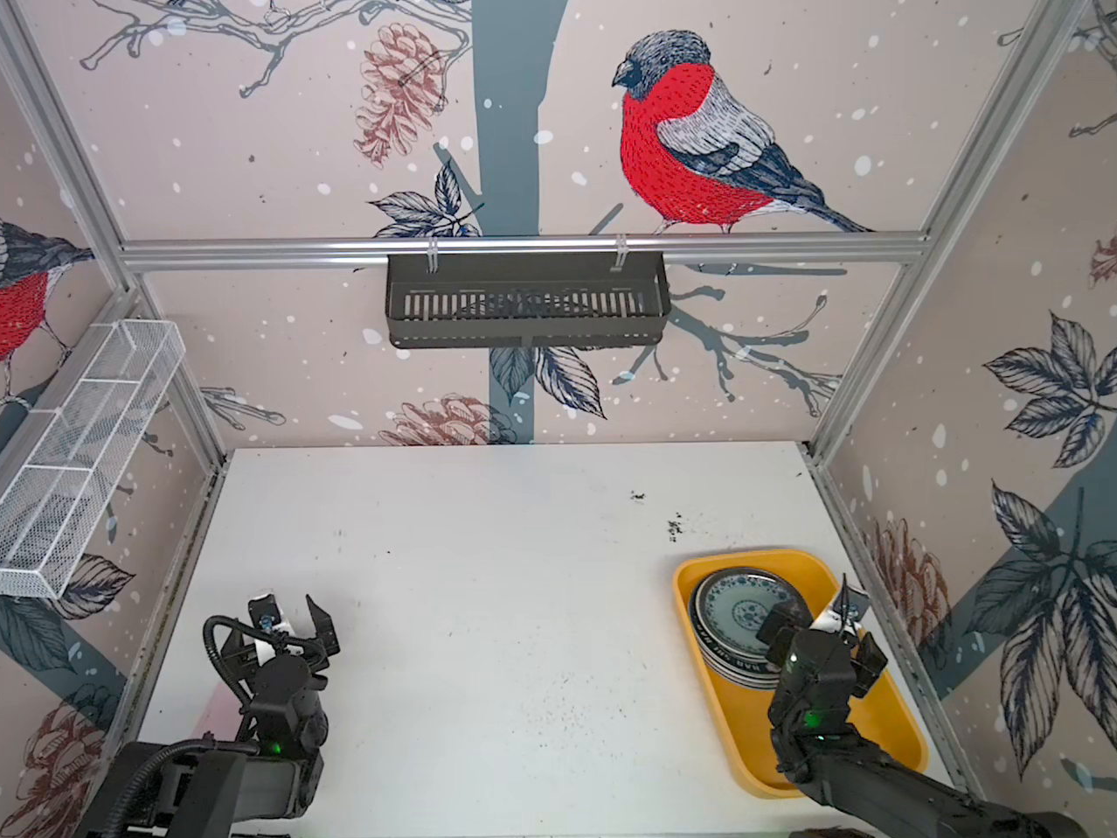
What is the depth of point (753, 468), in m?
1.20
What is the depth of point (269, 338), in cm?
108.2
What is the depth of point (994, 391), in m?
0.82
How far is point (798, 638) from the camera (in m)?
0.69
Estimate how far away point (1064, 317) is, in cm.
72.3
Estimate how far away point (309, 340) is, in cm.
108.6
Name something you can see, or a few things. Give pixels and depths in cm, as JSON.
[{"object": "black hanging wire basket", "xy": [435, 301], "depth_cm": 95.5}]
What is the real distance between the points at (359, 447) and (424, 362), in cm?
23.9
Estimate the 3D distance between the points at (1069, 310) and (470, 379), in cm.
81.6
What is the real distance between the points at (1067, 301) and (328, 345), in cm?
99.7
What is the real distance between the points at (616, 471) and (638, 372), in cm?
18.7
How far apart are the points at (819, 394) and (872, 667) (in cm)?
59.4
